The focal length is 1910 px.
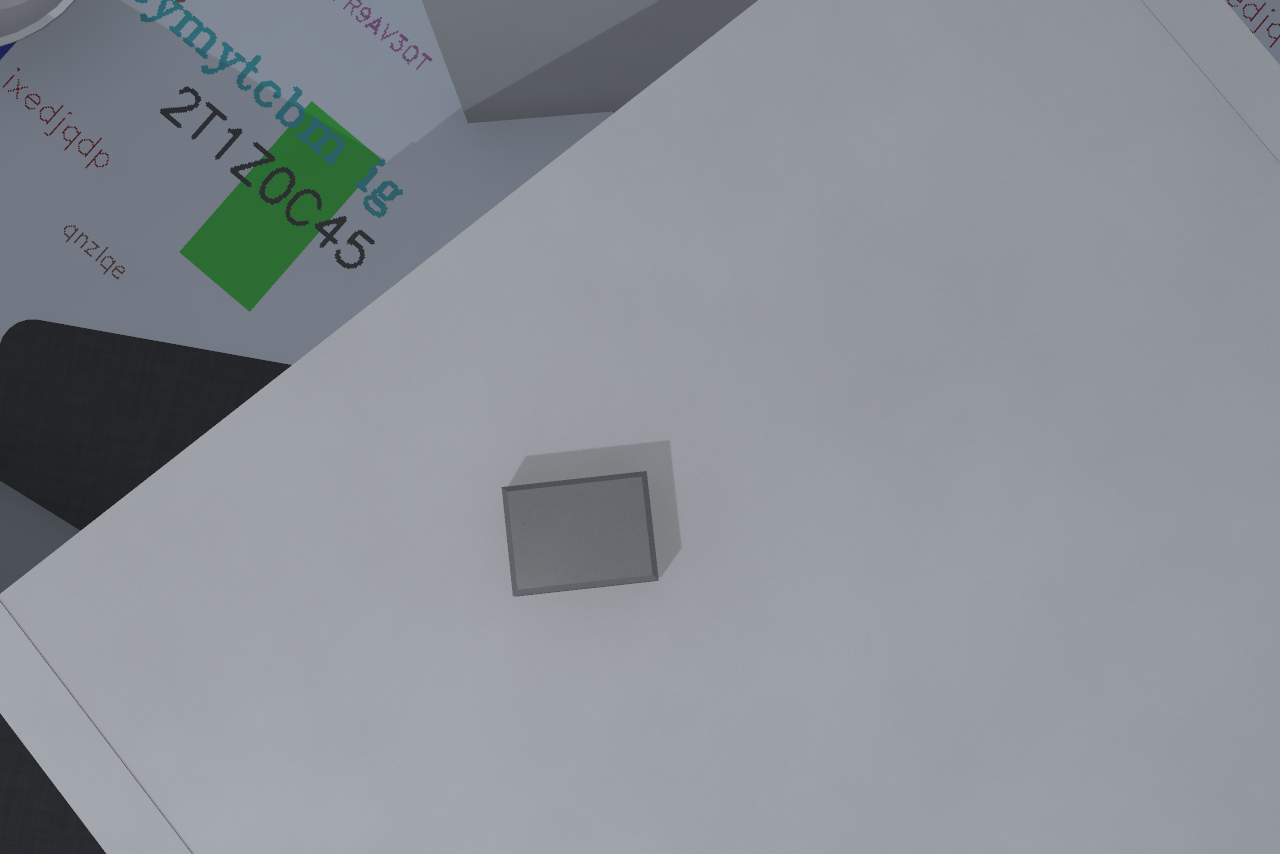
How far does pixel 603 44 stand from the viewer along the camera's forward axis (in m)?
0.640

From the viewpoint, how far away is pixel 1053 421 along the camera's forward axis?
1.485 feet

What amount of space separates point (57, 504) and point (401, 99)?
0.657 ft

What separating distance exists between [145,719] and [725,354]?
161 mm

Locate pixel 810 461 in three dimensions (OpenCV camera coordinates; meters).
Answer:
(0.040, 0.008, 0.452)

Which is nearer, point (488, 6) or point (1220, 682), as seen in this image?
point (1220, 682)

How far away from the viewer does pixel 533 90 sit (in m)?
0.688

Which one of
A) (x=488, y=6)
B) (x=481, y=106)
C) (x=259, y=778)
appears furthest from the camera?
(x=481, y=106)

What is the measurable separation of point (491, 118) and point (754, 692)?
338 mm

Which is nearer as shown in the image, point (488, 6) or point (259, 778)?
point (259, 778)

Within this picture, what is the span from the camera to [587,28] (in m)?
0.622

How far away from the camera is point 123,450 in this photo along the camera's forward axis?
0.716 meters

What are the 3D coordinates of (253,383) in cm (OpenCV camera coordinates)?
(-14.6, -1.6, 71.8)

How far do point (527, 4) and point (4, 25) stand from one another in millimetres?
243

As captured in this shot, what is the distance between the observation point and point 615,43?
640mm

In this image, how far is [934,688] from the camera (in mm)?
447

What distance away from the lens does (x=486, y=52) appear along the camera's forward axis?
0.639 metres

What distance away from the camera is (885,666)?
447 millimetres

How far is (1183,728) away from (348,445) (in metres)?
0.207

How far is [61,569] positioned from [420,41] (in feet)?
1.111

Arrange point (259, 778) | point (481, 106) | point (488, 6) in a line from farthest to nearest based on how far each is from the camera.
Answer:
point (481, 106)
point (488, 6)
point (259, 778)

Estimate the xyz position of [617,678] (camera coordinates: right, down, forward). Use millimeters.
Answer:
(-5, 59, 447)

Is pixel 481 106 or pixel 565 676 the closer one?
pixel 565 676
